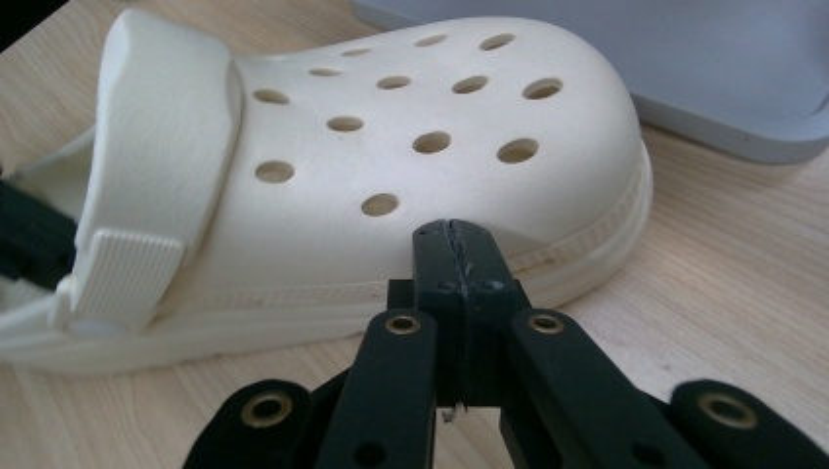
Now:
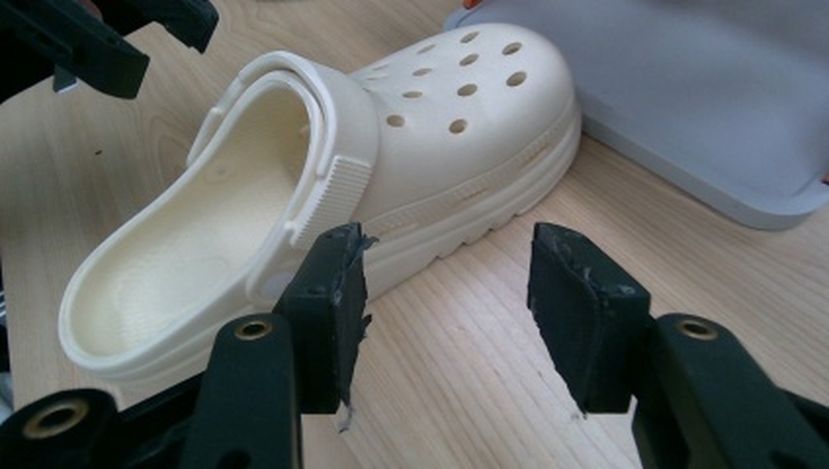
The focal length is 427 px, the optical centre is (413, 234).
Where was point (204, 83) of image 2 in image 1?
[75, 110]
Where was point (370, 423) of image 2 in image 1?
out of view
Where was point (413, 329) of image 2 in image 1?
hidden
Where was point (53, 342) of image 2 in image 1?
out of view
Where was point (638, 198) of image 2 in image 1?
hidden
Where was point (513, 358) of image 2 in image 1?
hidden
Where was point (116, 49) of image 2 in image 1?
moved
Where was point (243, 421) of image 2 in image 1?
on the gripper
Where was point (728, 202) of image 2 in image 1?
[734, 136]
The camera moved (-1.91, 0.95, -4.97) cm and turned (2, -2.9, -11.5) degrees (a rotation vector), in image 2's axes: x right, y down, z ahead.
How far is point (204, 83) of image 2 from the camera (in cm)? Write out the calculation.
In image 1: (75, 110)
Lens distortion: small
With the camera's turn undone = (75, 110) rotated by (-2, 2.9, 11.5) degrees = (140, 71)
Shift in x = 140 - 204 = -64 px
Pixels from centre = 140 - 413 = -273 px
Depth = (focal length * move right - pixels from centre * move ahead) / shift = (427 * (-1.91) - (-273) * (-4.97)) / (-64) = (-815.57 - 1356.81) / (-64) = -2172.38 / (-64) = 33.9 cm
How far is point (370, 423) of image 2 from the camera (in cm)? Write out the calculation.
In image 1: out of view, so can't triangulate
Estimated depth: about 18.3 cm
